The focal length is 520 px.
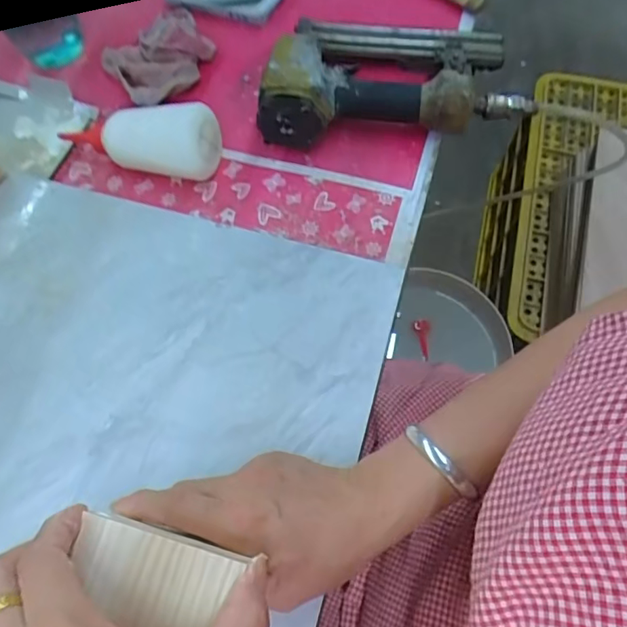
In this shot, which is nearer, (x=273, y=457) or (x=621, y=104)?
(x=273, y=457)

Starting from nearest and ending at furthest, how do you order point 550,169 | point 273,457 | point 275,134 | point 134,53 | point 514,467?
1. point 514,467
2. point 273,457
3. point 275,134
4. point 134,53
5. point 550,169

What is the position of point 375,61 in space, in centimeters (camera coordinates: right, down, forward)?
(6.4, -25.9, 53.8)

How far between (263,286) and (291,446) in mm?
133

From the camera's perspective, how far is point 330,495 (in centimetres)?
31.4

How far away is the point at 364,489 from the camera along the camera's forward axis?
1.034ft

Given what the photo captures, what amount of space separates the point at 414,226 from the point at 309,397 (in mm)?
184

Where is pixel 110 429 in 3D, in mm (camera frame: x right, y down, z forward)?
(-153, 88, 397)

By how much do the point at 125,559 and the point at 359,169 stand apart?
1.233ft

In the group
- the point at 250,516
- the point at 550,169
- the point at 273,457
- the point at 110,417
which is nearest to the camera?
the point at 250,516

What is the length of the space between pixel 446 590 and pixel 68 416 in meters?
0.301

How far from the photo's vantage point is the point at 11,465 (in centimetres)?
38.4

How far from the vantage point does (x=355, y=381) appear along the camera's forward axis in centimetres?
40.8

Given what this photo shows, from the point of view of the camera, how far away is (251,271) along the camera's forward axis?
0.444m

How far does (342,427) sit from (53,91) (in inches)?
17.61

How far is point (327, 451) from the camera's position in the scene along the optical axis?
395 mm

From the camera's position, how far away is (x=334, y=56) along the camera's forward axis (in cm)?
53.9

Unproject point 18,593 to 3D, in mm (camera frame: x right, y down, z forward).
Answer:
(-125, 118, 222)

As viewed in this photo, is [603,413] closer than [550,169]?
Yes

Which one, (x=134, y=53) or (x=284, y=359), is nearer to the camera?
(x=284, y=359)

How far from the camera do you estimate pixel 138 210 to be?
1.540 feet

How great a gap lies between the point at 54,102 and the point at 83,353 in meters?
0.291

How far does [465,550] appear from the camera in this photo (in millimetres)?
360
